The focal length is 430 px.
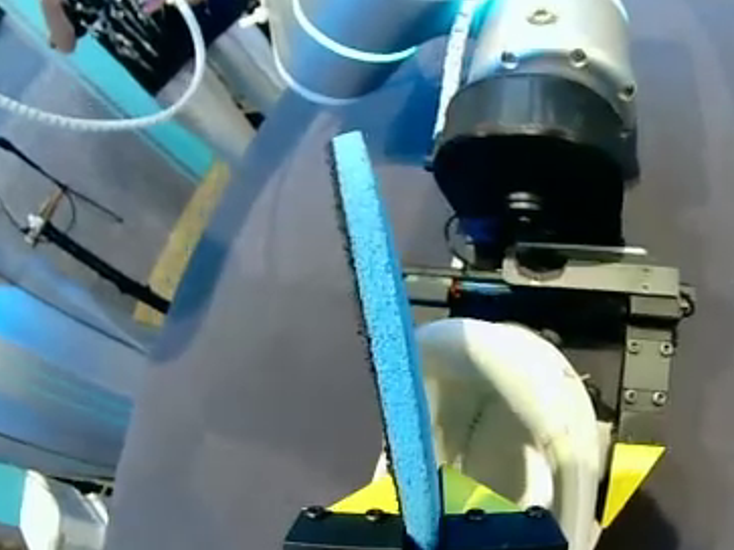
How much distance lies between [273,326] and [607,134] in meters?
0.262

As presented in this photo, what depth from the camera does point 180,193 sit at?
229.1 centimetres

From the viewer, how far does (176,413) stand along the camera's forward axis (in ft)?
1.084

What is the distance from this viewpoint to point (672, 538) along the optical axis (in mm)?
126

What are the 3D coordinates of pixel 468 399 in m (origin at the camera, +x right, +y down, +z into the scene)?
(0.033, 0.040, 0.132)

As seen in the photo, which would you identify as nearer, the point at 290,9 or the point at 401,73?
the point at 290,9

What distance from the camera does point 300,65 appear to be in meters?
0.287

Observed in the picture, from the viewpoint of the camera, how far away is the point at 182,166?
227.8 cm

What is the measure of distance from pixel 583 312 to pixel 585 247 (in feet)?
0.100

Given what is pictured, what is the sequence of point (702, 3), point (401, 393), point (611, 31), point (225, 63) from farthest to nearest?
point (225, 63), point (702, 3), point (611, 31), point (401, 393)

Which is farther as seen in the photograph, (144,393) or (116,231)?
(116,231)

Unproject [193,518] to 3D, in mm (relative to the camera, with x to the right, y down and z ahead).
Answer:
(-141, 181, 269)

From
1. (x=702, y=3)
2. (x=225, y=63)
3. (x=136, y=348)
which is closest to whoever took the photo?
(x=702, y=3)

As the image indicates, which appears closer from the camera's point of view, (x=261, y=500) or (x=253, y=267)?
(x=261, y=500)

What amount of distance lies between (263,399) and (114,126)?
0.882 ft

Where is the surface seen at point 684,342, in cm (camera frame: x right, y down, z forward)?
(15.7, 3.1, 16.7)

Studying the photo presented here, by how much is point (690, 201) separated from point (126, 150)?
7.933 ft

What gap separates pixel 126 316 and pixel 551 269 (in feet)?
2.647

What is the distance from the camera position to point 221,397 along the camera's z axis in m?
0.310

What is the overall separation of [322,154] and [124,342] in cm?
55.0

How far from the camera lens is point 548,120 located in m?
0.113

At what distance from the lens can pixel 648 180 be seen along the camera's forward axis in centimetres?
21.9

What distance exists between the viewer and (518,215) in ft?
0.451
